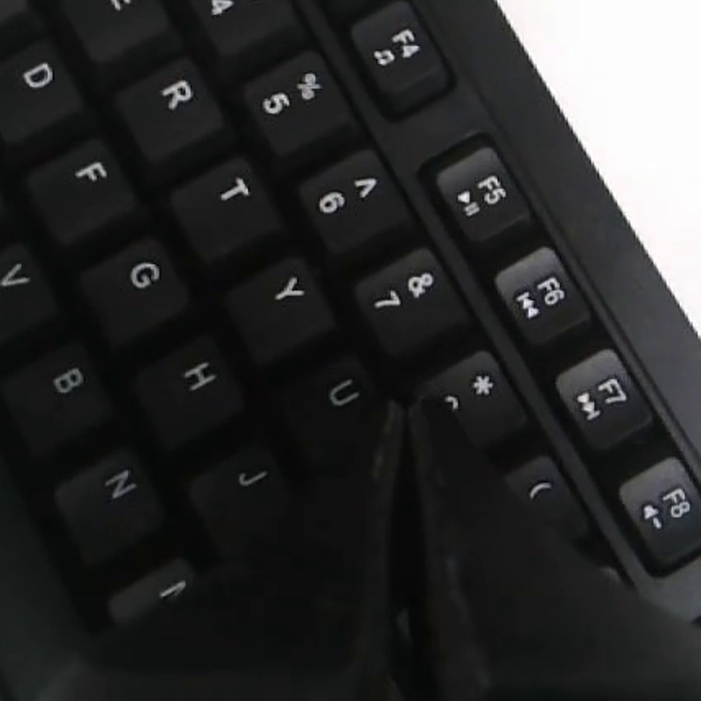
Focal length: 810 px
Distance, please: fingertips to the keyboard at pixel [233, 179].
A: 180 millimetres
B: 59 millimetres
C: 103 millimetres
B
